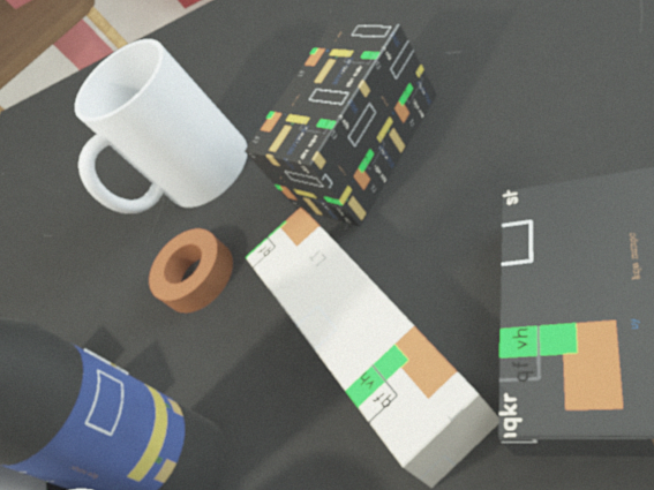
distance camera the box at (374,351)
In centimeters, please. Return JSON.
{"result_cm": 34.6}

Is the spot at pixel (577,397) or is the mug at (157,129) the farther one from the camera? Return JSON.
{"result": "mug at (157,129)"}

In this picture, how far from the camera is the spot at pixel (476,281)? In centimeters, please. Return JSON.
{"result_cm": 38.2}

Distance from camera to the spot at pixel (164,381): does it exceed 77 cm? Return JSON.
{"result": false}

What is the depth value of the spot at pixel (192,89)? In centimeters, please. Return JSON.
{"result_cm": 49.5}

what depth is the spot at pixel (351,316) at
In centimeters, please. Return JSON.
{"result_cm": 36.4}

30 cm — is the spot at pixel (43,107) closer than that to the camera? Return JSON.
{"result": false}

How far from the camera would you say the spot at pixel (599,443) is? In centimeters, please. Return JSON.
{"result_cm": 28.9}

